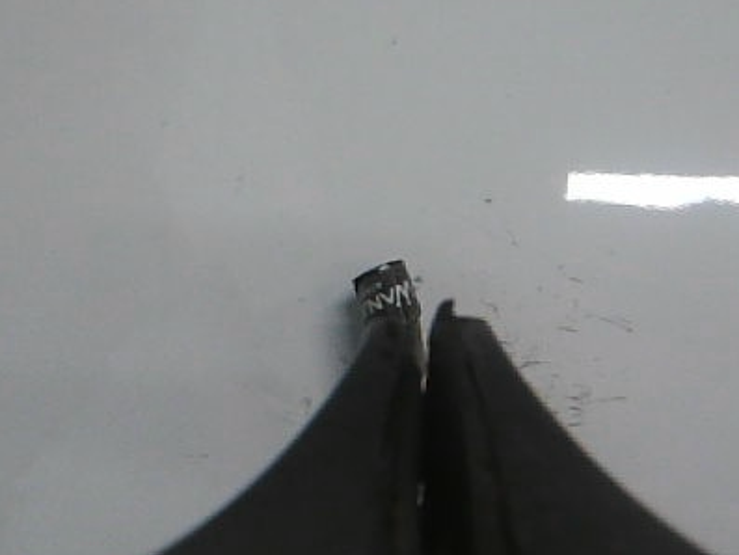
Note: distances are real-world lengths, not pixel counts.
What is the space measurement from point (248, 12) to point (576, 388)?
0.611ft

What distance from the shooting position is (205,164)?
1.142ft

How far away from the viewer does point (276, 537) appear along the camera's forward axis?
7.3 centimetres

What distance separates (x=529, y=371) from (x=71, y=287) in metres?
0.175

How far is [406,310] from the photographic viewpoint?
31.9 centimetres

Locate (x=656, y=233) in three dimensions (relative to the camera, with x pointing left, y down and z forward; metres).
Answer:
(-0.105, -0.016, 0.328)

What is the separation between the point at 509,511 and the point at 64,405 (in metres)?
0.311

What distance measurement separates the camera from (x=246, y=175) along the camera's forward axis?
346 millimetres

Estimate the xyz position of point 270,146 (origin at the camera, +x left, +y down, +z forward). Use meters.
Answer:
(0.037, -0.049, 0.344)

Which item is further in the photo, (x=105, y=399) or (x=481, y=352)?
(x=105, y=399)

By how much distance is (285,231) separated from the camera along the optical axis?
1.133ft

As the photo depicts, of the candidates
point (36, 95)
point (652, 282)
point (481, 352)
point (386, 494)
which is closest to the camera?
point (386, 494)

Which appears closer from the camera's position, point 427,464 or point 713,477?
point 427,464

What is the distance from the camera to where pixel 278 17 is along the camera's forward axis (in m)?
0.341

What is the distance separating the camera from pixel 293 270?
0.346 metres

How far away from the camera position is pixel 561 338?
1.097 feet

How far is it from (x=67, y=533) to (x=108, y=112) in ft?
0.517

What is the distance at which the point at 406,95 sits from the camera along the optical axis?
33.6 cm

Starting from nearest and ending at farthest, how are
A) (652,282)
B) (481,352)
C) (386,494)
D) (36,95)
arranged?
1. (386,494)
2. (481,352)
3. (652,282)
4. (36,95)

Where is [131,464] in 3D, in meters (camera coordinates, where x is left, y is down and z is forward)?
(0.088, 0.069, 0.359)

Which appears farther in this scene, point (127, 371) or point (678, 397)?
point (127, 371)

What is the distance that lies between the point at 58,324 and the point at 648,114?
234mm

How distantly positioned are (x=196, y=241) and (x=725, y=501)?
0.216 metres
